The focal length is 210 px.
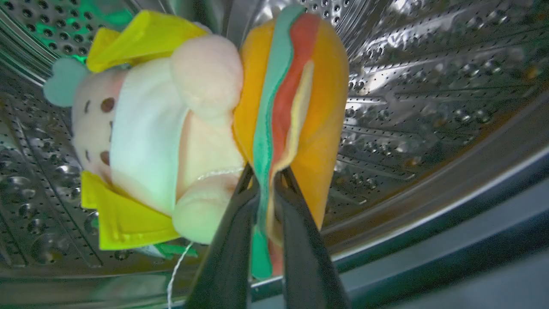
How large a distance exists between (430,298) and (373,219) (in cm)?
4.7

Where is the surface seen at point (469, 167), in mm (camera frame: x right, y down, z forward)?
(104, 9, 106)

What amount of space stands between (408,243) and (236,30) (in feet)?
1.012

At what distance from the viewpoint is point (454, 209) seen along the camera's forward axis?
101 millimetres

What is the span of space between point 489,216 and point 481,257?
0.063 ft

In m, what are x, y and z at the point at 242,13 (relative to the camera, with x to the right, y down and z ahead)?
(-0.038, -0.185, 0.283)

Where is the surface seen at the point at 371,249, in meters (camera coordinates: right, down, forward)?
(0.058, 0.058, 0.119)

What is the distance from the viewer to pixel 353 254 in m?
0.123

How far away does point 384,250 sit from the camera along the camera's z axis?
0.115 metres

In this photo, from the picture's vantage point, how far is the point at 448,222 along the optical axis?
0.102 meters

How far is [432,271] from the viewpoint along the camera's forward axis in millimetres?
100

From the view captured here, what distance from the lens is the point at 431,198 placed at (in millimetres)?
110

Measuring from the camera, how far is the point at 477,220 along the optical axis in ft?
0.309

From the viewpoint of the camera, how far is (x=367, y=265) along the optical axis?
117 millimetres

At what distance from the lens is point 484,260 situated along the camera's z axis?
0.292ft
